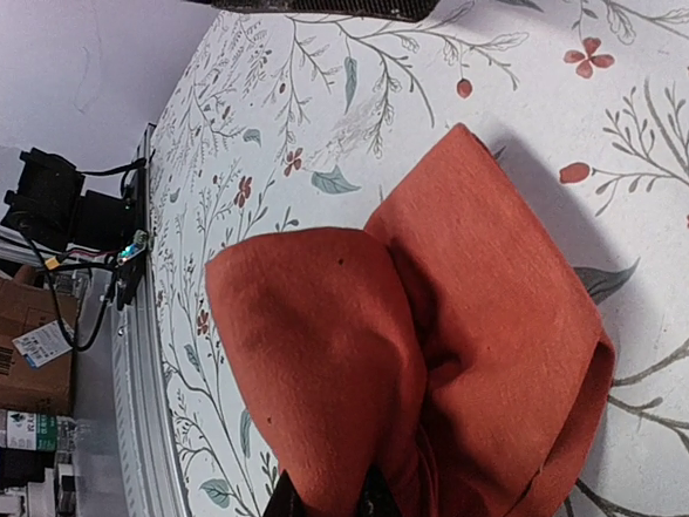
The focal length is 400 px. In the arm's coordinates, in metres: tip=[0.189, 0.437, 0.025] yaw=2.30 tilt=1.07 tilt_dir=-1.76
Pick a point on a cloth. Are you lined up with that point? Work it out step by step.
Cloth: at (427, 345)
Spot straight below the gripper: (383, 472)
Gap right in the image ≈ 0.025 m
Gap up in the image ≈ 0.034 m
Image right, in the arm's axes = (cos(yaw), sin(yaw)) = (cos(2.30), sin(2.30)) = (-0.666, 0.746)
Image up, in the arm's axes = (-sin(yaw), cos(yaw)) = (-0.746, -0.666)
Move = gap right * image right + gap up * image up = 0.025 * (-0.666, 0.746) + 0.034 * (-0.746, -0.666) = (-0.042, -0.004) m
Goal = tip + move = (0.189, 0.437) + (-0.042, -0.004) = (0.147, 0.433) m
Length of the move = sqrt((-0.042)^2 + (-0.004)^2) = 0.042 m
Lined up (within 0.02 m)? 0.042 >= 0.02, so no
